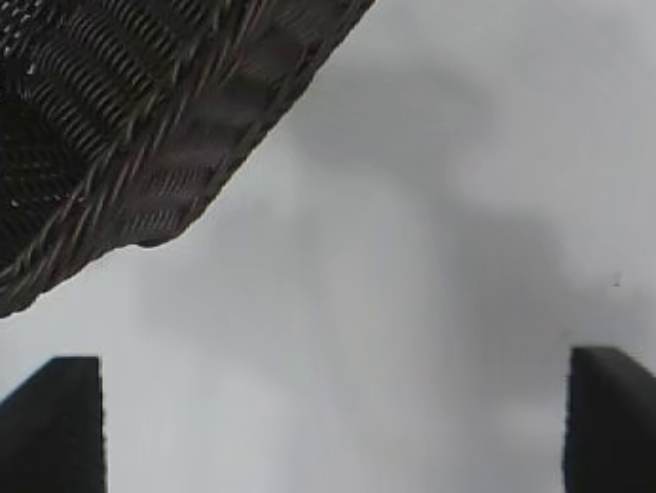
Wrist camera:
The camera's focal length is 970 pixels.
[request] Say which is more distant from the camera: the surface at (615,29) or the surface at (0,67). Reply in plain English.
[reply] the surface at (0,67)
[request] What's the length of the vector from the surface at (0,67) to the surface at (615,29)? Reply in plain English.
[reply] They're about 25.8 cm apart.
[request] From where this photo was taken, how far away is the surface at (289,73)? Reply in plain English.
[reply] Maybe 35.3 cm.
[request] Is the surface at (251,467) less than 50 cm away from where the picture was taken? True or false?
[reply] True.
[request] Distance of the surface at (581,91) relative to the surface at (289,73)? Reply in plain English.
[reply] Best guess: 10.6 cm.
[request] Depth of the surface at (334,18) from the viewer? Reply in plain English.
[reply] About 35.2 cm.
